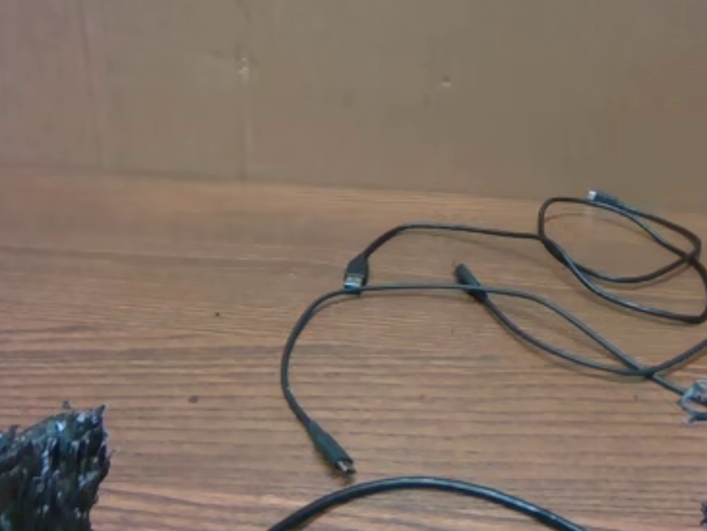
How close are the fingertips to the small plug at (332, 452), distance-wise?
24.0 centimetres away.
